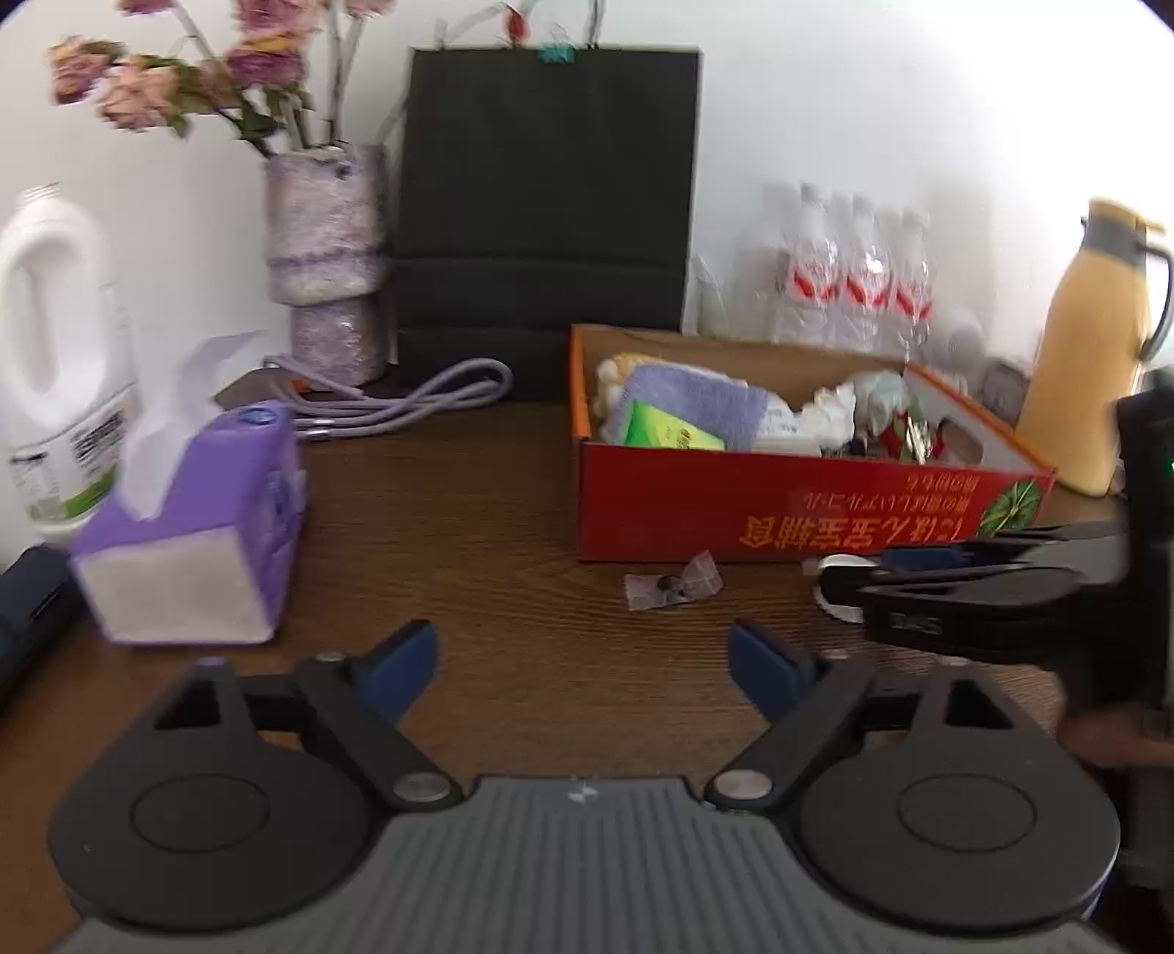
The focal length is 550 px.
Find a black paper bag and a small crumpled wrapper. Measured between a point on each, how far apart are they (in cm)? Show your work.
Black paper bag: pixel (543, 199), depth: about 40.3 cm
Small crumpled wrapper: pixel (671, 580), depth: about 27.3 cm
Offset across the image: about 29.5 cm
Depth offset = 40.3 - 27.3 = 13.0 cm
Total distance = sqrt(offset across the image^2 + depth offset^2) = sqrt(29.5^2 + 13.0^2) = 32.2 cm
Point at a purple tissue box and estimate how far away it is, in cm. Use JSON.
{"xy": [191, 529], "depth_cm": 18.2}
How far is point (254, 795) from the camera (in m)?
0.048
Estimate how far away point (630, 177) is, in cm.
39.1
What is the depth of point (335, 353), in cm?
47.5
